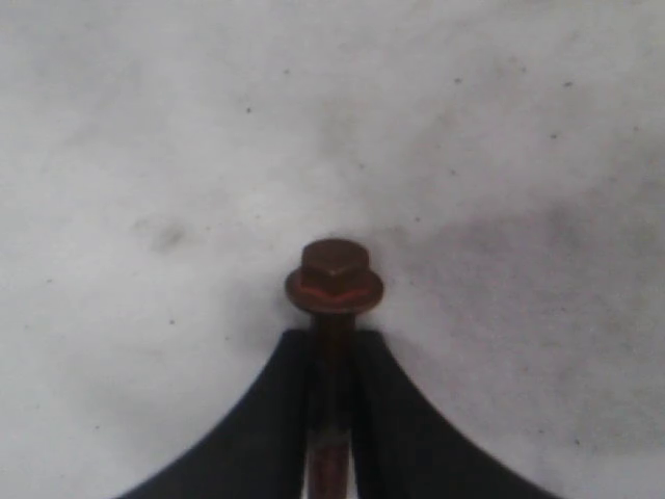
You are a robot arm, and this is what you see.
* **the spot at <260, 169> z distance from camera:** 10.9cm
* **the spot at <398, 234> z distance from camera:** 11.2cm
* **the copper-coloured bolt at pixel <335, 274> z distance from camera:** 9.8cm
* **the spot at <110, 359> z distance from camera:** 12.7cm
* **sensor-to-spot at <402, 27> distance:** 9.9cm
